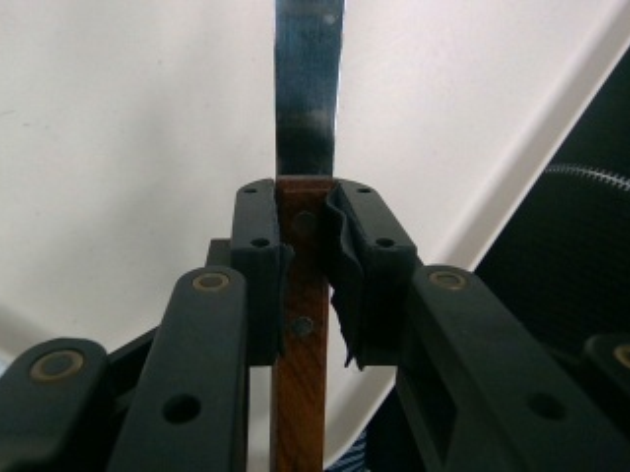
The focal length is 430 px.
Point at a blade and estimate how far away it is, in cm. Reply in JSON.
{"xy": [312, 67], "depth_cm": 9.0}
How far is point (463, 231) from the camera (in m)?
0.176
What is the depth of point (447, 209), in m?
0.174
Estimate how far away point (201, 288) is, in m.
0.073
